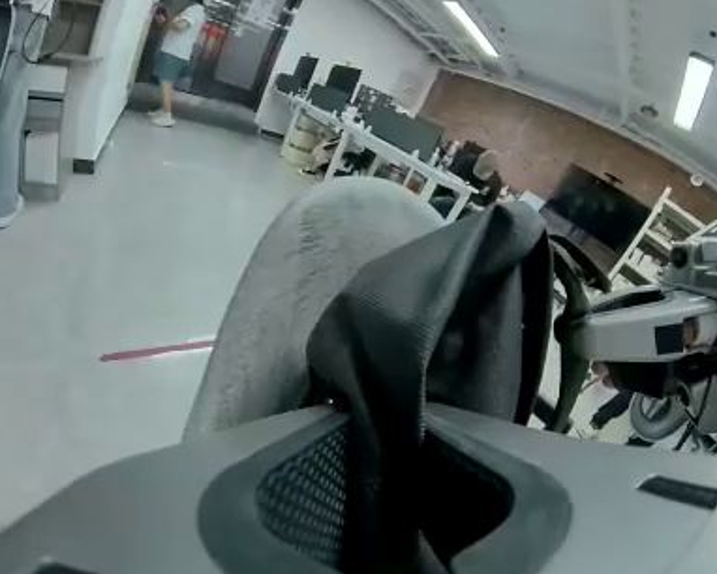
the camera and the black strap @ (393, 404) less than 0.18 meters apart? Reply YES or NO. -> YES
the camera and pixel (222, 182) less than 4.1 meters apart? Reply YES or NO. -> YES
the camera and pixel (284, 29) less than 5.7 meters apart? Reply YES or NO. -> YES
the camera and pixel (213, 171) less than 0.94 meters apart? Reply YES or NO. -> NO
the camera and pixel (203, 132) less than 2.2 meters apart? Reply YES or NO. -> NO
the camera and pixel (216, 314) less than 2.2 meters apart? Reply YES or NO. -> YES
